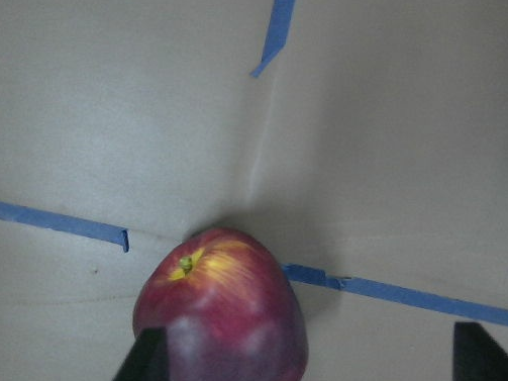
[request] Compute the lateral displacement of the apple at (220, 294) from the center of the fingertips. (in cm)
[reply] 3.4 cm left.
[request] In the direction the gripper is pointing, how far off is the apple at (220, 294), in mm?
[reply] Approx. 41 mm.
